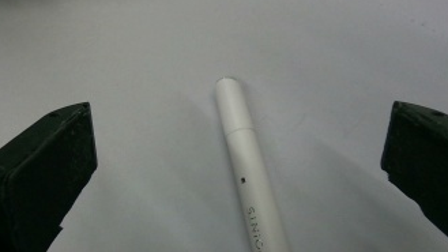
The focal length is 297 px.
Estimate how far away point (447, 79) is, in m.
0.13
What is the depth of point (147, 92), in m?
0.15
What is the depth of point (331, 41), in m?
0.15
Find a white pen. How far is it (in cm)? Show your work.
Location: (247, 158)
Edges: (233, 173), (264, 163)
Apparent size = √((264 - 233)² + (173 - 163)²) = 33 px
True size ≈ 1.2 cm
Depth = focal length · true size / apparent size = 297 · 1.2 / 33 = 10.8 cm
